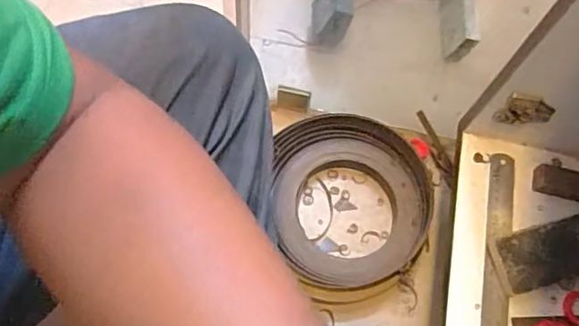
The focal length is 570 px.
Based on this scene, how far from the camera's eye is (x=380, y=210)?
0.760 metres

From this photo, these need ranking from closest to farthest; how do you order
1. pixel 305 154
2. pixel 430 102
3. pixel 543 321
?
pixel 543 321, pixel 305 154, pixel 430 102

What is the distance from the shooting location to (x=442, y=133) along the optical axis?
2.613ft

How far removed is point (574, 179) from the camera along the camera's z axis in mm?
609

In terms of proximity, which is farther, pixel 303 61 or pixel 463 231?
pixel 303 61

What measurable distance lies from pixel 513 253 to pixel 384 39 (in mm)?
430

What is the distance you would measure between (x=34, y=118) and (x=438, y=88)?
707 mm

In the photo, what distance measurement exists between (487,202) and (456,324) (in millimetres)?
140

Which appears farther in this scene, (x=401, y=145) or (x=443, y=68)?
(x=443, y=68)

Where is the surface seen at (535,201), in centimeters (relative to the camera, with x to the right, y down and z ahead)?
(26.8, 4.2, 61.4)

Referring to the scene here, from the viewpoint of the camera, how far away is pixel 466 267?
1.954 ft

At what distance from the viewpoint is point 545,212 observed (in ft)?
2.001

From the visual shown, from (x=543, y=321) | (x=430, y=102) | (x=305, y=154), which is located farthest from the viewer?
(x=430, y=102)

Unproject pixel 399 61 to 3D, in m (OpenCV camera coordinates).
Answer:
(0.170, -0.156, 0.867)

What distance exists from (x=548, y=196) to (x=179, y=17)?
430 millimetres

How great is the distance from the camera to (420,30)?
2.961ft

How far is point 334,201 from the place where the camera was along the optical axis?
29.70 inches

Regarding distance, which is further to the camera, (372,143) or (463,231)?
(372,143)

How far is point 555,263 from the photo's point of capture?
0.566 m

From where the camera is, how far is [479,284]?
58.2cm

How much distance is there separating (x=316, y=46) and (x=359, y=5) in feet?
0.360

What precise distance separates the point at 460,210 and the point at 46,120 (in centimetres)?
48.2

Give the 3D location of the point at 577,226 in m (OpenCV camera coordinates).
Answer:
(0.289, 0.064, 0.565)
